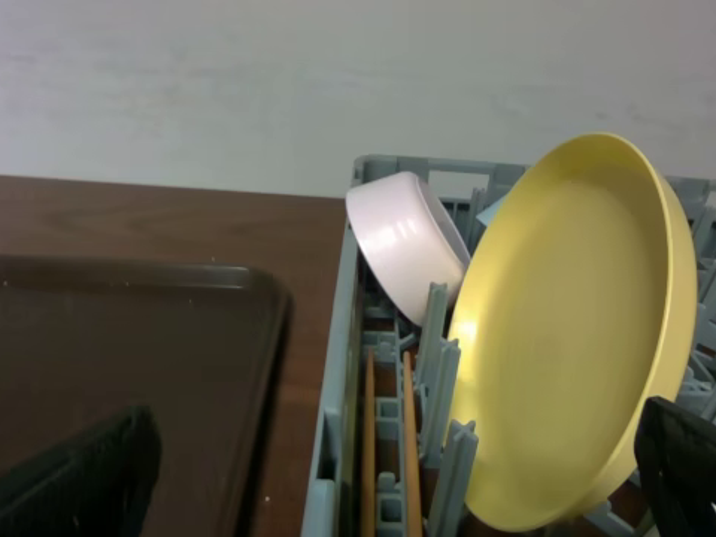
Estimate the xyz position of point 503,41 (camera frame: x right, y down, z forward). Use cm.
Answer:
(16.0, -24.9, 51.8)

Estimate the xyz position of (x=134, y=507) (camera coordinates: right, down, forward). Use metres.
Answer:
(-0.040, 0.044, 0.090)

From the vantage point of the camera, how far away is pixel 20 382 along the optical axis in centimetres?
32.9

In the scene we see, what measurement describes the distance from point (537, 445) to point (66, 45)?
23.93 inches

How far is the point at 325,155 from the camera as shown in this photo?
0.59 metres

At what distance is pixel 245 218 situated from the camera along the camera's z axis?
1.836 feet

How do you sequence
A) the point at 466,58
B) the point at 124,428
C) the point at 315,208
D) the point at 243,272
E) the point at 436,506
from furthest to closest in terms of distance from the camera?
1. the point at 315,208
2. the point at 466,58
3. the point at 243,272
4. the point at 436,506
5. the point at 124,428

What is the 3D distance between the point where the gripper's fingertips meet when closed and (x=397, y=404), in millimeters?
219

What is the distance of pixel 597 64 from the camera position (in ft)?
1.72

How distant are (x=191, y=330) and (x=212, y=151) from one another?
0.29 metres

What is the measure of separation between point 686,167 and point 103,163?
72.3 cm

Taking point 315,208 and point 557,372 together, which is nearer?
point 557,372

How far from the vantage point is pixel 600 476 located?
144 millimetres

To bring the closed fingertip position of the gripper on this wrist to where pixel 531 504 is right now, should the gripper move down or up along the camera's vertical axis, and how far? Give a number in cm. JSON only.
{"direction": "down", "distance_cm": 6.4}

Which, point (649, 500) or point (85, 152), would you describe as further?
point (85, 152)

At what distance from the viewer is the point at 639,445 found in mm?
92

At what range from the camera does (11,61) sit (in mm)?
554

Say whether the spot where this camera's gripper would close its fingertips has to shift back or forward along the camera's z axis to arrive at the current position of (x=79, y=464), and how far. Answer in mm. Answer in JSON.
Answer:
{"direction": "back", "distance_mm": 19}

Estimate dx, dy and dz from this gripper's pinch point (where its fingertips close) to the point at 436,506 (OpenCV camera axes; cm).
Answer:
(3.1, 7.6, 12.9)

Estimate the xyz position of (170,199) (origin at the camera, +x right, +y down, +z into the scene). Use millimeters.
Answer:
(-224, -83, 596)

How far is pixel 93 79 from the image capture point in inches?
22.00

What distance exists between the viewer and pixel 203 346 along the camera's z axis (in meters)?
0.37

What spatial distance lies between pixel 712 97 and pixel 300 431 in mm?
589

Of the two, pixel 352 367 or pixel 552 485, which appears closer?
pixel 552 485

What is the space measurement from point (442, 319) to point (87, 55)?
50.6 cm

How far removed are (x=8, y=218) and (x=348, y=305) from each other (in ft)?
1.52

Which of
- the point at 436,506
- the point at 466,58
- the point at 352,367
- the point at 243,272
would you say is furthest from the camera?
the point at 466,58
